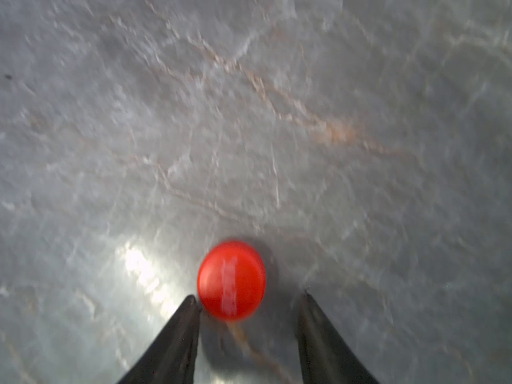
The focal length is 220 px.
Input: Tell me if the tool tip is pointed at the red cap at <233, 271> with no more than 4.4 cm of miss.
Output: yes
